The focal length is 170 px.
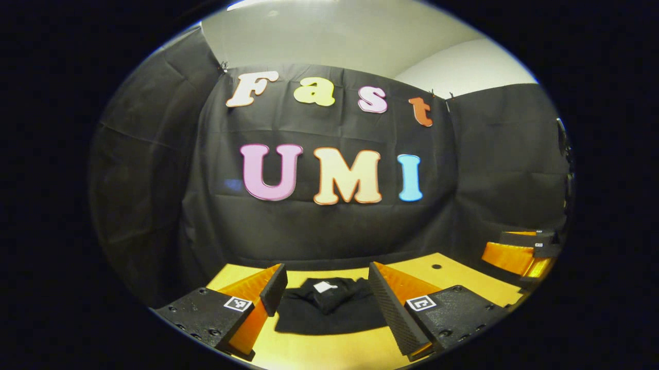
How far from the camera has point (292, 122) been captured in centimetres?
74.7

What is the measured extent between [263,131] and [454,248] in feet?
4.382

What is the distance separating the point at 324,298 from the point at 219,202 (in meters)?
0.658

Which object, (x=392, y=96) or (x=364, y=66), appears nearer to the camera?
(x=392, y=96)

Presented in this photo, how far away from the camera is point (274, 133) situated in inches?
28.72

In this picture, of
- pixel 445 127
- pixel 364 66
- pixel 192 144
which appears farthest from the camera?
pixel 364 66

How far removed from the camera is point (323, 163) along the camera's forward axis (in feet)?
2.473

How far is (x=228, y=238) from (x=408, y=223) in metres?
0.946

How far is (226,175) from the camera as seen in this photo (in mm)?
681

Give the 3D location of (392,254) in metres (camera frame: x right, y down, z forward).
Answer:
(0.353, 0.433, 0.795)

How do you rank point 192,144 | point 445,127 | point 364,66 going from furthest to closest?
point 364,66, point 445,127, point 192,144

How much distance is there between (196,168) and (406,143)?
1.166 m

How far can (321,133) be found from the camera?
2.522 feet

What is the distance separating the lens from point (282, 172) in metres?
0.725

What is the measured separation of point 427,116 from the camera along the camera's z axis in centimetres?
83.5

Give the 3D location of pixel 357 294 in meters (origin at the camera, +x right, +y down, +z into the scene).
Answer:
(0.091, 0.394, 0.413)

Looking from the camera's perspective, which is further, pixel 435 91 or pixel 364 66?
pixel 364 66

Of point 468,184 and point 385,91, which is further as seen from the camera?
point 385,91

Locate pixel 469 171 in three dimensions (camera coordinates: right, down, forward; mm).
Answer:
(821, -103, 690)

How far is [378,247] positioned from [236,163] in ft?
2.870

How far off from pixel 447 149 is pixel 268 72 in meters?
1.300

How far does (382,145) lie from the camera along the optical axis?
81.7 cm

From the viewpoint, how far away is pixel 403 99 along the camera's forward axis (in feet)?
2.779
